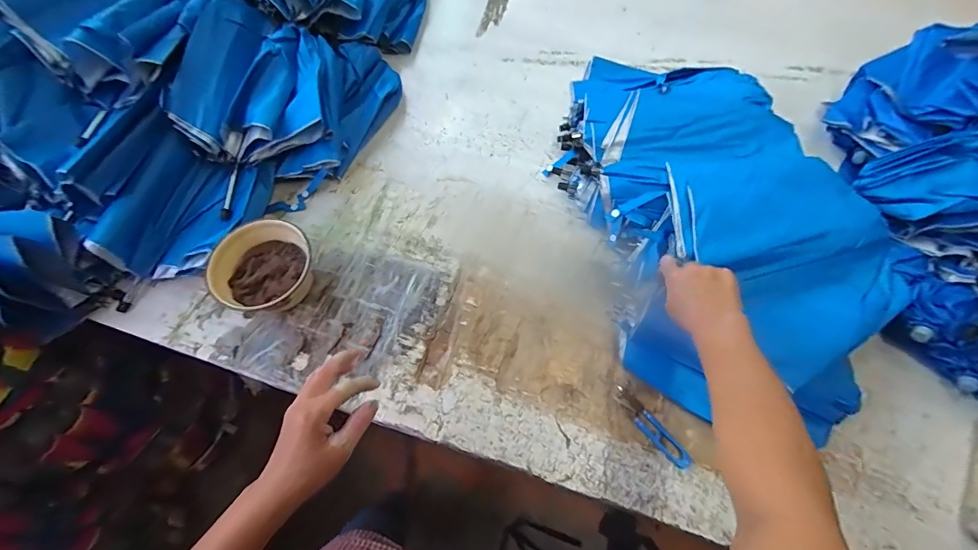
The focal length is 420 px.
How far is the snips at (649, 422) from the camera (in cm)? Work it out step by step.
Opposite edges: (617, 387), (689, 466)
Physical size: about 14.0 cm
Apparent size = sqrt((689 - 617)^2 + (466 - 387)^2) = 107 px
Distance = focal length * physical size / apparent size = 420 * 14.0 / 107 = 55.0 cm
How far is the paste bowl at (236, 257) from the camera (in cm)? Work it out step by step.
Opposite edges: (204, 274), (312, 274)
Physical size: about 16.2 cm
Apparent size = 312 - 204 = 108 px
Distance = focal length * physical size / apparent size = 420 * 16.2 / 108 = 63.0 cm
